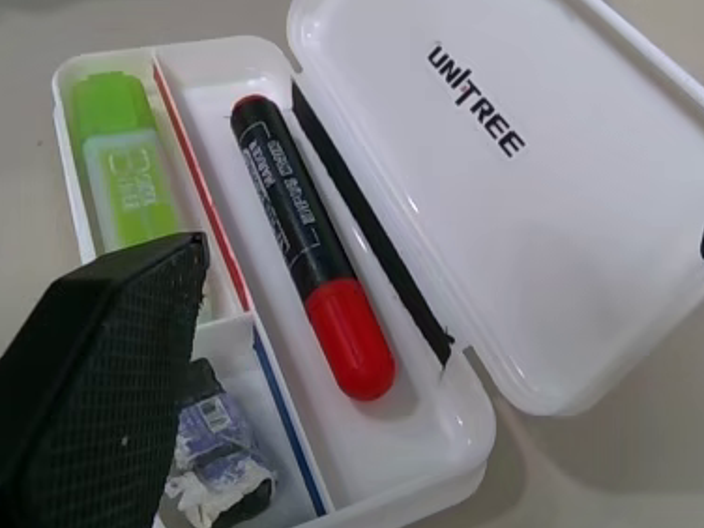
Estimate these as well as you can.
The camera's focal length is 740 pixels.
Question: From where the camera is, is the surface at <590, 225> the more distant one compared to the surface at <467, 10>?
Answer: No.

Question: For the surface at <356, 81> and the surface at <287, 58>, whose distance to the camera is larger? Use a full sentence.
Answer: Comparing the surface at <356, 81> with the surface at <287, 58>, the object at greater depth is the surface at <287, 58>.

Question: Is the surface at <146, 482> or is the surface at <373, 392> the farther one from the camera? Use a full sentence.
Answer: Seen from the camera, of the surface at <146, 482> and the surface at <373, 392> the further one is the surface at <373, 392>.

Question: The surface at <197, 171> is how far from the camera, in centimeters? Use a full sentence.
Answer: The distance between the lens and the surface at <197, 171> is 24.4 centimeters.

